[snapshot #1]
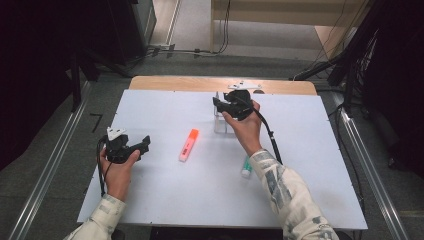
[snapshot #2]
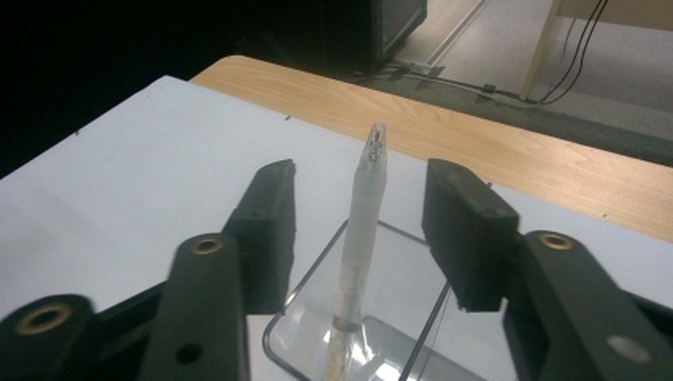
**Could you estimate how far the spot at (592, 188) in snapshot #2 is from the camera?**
28.1 cm

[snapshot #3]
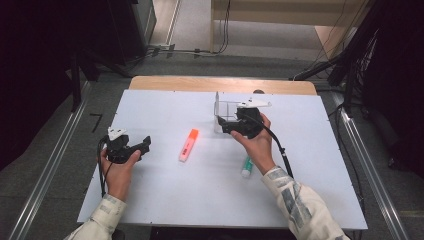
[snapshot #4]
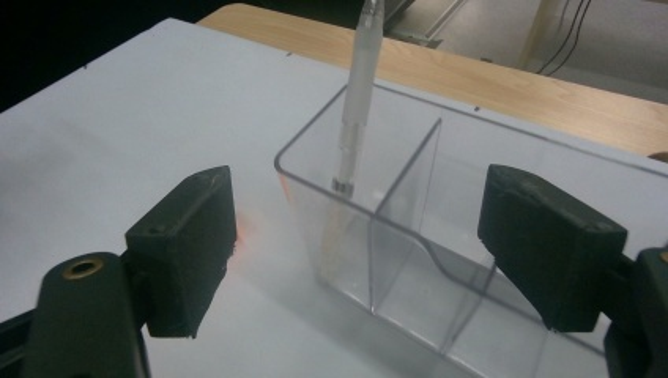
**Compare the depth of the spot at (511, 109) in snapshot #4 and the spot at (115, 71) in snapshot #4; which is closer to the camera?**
the spot at (511, 109) in snapshot #4

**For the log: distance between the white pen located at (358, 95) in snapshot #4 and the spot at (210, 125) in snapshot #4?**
20.0 cm

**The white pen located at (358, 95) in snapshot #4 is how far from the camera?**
14.6 cm

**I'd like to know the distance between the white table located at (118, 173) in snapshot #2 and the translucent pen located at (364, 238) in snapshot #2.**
29.3 cm

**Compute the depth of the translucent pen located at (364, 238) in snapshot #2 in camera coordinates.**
12.8 cm

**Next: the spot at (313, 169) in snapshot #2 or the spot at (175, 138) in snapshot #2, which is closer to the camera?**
the spot at (313, 169) in snapshot #2

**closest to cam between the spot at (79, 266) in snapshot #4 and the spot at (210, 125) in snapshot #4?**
the spot at (79, 266) in snapshot #4

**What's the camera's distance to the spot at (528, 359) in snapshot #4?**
12.5 cm

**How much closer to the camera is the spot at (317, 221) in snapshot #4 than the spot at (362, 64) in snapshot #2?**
131.1 cm

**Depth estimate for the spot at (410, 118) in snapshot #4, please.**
15.1 cm

